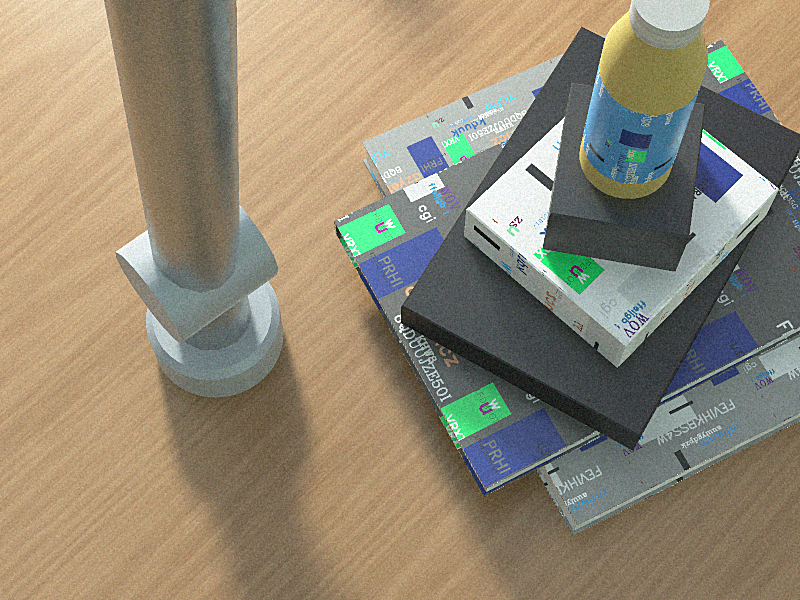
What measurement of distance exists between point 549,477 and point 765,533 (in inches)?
4.52

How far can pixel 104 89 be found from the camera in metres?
0.889

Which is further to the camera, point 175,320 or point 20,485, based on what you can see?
point 20,485

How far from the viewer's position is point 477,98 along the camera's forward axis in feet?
2.829

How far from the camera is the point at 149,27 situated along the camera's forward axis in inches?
17.83

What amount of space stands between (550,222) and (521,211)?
3.9 cm

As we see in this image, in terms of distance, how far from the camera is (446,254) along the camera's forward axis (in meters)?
0.781

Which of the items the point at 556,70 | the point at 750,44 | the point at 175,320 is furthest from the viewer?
the point at 750,44

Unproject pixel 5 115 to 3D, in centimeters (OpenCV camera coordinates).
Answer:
(-22.7, -10.6, 88.2)

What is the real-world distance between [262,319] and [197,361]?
4.0 centimetres

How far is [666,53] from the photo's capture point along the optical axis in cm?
61.4

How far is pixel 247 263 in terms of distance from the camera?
2.366 feet

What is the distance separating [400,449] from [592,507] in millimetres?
106

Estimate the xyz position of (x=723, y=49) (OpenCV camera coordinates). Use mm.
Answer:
(181, -140, 857)

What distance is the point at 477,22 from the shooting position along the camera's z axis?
2.977 feet

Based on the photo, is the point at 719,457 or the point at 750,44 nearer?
the point at 719,457

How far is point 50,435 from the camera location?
806 millimetres
